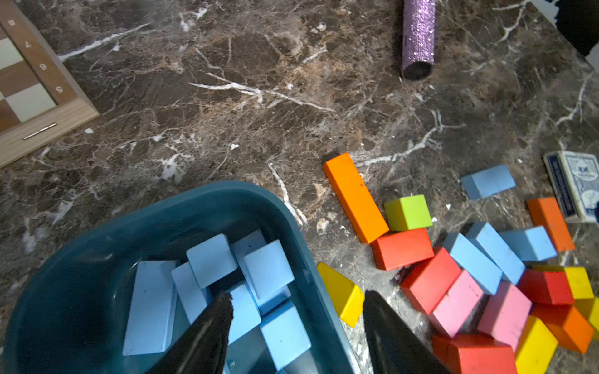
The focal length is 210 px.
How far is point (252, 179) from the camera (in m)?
0.220
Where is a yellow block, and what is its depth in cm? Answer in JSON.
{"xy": [346, 294], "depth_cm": 18.0}
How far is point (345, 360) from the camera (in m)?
0.135
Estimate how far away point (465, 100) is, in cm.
31.0
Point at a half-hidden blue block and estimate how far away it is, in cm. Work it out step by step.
Location: (491, 181)
Edges: (465, 190), (511, 175)
Span in pixels = √((511 − 465)² + (190 − 175)²) = 48 px
Physical span ≈ 6.4 cm
Distance = focal length × physical span / span in pixels = 210 × 6.4 / 48 = 28.0 cm
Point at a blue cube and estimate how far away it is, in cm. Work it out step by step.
Location: (213, 262)
Edges: (204, 241), (219, 278)
Span in pixels = √((219 − 204)² + (278 − 241)²) = 40 px
Physical span ≈ 2.9 cm
Distance = focal length × physical span / span in pixels = 210 × 2.9 / 40 = 15.2 cm
